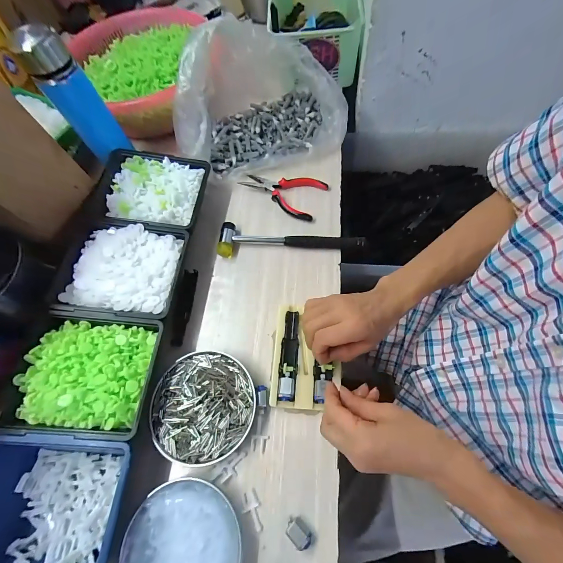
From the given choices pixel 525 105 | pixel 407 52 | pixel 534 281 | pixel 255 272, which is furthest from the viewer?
pixel 525 105

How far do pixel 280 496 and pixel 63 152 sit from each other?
1.746ft

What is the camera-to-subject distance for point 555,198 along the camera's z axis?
222 millimetres

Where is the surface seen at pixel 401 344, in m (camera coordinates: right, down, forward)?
(0.210, 0.111, 0.480)

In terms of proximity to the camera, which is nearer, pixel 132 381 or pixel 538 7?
pixel 132 381

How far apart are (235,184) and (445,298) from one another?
0.422m

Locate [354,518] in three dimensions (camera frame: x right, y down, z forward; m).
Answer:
(0.116, 0.374, 0.423)

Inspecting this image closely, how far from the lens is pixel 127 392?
348 millimetres

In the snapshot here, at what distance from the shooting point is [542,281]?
9.36 inches

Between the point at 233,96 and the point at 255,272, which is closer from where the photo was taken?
the point at 255,272

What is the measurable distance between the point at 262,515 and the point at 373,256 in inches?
20.92

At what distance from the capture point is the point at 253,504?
0.322m

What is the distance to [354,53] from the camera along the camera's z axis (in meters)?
0.616

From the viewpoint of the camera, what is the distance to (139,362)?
1.199ft

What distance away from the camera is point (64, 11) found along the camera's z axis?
2.948ft

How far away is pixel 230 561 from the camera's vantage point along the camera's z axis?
29.3 centimetres

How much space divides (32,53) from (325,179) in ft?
1.416

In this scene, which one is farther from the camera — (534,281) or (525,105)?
(525,105)

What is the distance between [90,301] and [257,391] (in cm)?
25.9

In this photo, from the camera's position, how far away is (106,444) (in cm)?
32.4

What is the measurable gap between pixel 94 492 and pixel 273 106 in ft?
2.299

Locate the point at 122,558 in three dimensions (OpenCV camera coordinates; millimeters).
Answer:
(-172, 303, 305)

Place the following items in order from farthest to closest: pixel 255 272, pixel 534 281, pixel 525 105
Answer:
pixel 525 105 → pixel 255 272 → pixel 534 281
